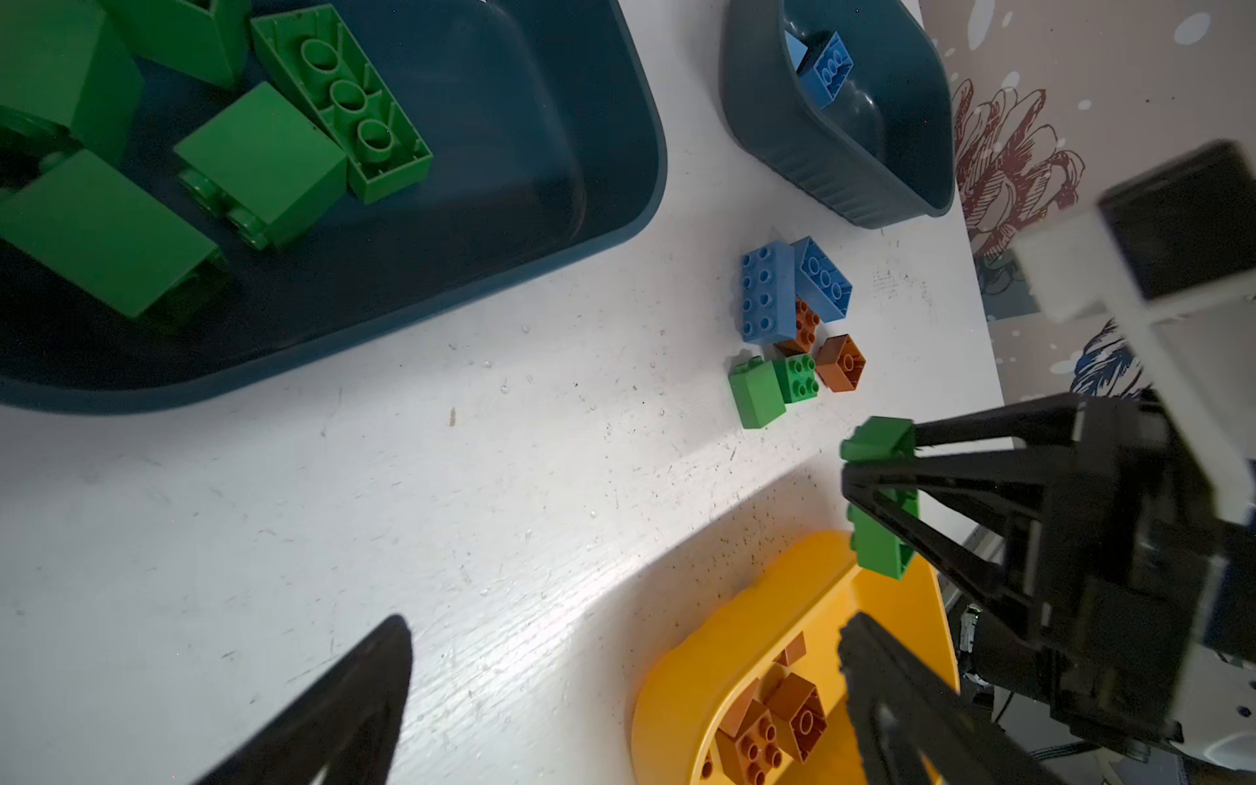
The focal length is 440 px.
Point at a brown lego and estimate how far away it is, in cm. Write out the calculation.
Location: (839, 361)
Edges: (824, 342), (855, 387)
Span in the image = sqrt((855 - 824)^2 + (387 - 342)^2) = 55 px
Actual span: about 4.3 cm
Distance from the camera = focal length * actual span / span in the image = 440 * 4.3 / 55 = 34.4 cm
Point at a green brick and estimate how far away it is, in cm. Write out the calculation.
Location: (263, 175)
Edges: (214, 215), (308, 121)
Span in the image = sqrt((308 - 214)^2 + (215 - 121)^2) = 133 px
Actual span: about 4.8 cm
Distance from the camera = focal length * actual span / span in the image = 440 * 4.8 / 133 = 15.9 cm
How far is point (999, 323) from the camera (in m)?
0.623
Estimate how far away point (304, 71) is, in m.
0.174
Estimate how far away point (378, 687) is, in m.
0.082
